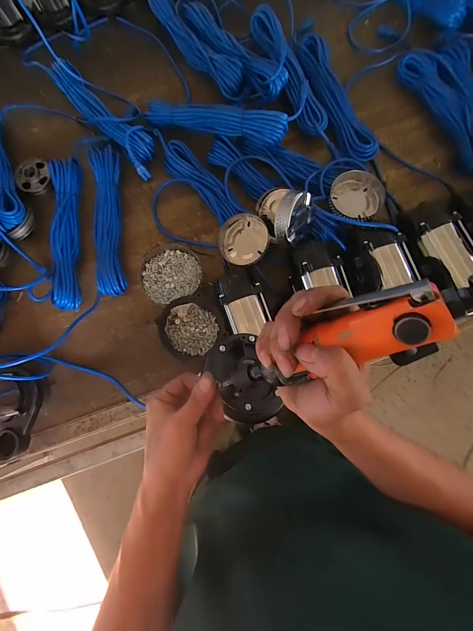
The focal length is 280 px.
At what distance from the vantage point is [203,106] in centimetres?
62.5

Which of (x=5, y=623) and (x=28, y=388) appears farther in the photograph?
(x=5, y=623)

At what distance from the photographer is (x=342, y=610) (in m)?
0.213

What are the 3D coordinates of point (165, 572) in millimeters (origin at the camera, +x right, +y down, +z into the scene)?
(-72, 260, 287)

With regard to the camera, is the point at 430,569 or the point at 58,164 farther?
the point at 58,164

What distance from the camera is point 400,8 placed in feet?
2.397

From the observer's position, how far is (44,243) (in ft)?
2.268

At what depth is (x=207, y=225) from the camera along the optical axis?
0.674m

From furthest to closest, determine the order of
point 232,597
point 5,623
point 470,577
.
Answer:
point 5,623
point 232,597
point 470,577

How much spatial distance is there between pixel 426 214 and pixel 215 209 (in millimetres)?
436

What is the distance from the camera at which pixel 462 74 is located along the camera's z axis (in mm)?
664

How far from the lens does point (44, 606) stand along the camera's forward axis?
1.337 m

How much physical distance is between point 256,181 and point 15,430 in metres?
0.720

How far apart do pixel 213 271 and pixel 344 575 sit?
1.751ft

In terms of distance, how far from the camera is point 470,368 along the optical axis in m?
1.479

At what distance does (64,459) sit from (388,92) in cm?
113.4

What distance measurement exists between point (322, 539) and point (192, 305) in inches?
17.83

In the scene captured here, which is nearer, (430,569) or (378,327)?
(378,327)

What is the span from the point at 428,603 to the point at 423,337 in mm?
194

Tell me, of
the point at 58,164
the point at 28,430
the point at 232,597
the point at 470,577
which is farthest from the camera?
the point at 58,164

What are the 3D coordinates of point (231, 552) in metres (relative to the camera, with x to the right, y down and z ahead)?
(-0.005, 0.239, 0.287)

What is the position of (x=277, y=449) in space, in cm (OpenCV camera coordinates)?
(5.8, 18.8, 40.0)

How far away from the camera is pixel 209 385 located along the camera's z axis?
0.284 m
